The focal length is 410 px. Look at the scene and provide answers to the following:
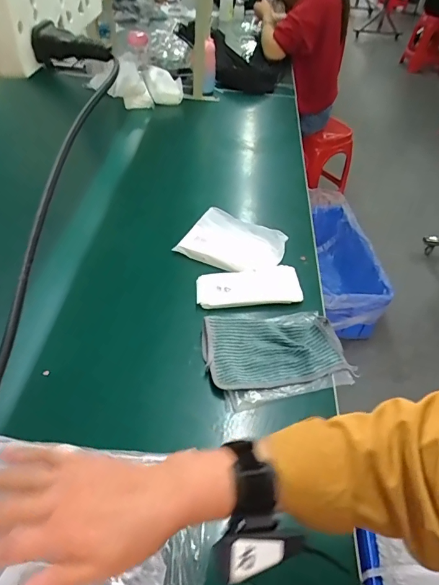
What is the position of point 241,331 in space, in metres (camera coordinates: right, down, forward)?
(0.036, 0.064, 0.678)

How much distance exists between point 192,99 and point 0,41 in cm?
115.1

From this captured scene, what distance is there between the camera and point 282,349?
663 mm

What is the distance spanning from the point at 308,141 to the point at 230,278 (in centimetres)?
129.4

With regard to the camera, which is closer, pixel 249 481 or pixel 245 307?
pixel 249 481

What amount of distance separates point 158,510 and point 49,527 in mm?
73

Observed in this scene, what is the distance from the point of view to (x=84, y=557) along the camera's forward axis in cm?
27.6

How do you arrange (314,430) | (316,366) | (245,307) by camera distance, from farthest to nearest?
(245,307)
(316,366)
(314,430)

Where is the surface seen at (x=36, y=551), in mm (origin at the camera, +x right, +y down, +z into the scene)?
(-123, 173, 274)

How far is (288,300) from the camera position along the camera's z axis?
738mm

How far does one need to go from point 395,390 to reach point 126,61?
137.1 cm

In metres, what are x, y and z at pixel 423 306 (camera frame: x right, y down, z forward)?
(0.930, 0.064, 1.870)

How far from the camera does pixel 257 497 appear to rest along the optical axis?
32.1 cm

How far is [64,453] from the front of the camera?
330 millimetres

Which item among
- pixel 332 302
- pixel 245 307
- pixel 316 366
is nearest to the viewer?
pixel 316 366

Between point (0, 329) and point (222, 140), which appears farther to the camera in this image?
point (222, 140)

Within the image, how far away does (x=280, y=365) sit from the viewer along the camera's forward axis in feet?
2.109

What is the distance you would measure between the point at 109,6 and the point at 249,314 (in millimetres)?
1174

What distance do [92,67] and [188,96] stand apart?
32.3 cm

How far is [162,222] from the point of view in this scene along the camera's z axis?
4.182ft

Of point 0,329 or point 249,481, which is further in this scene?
point 0,329

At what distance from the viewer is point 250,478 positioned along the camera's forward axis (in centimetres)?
32.2

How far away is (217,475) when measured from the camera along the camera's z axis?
326mm
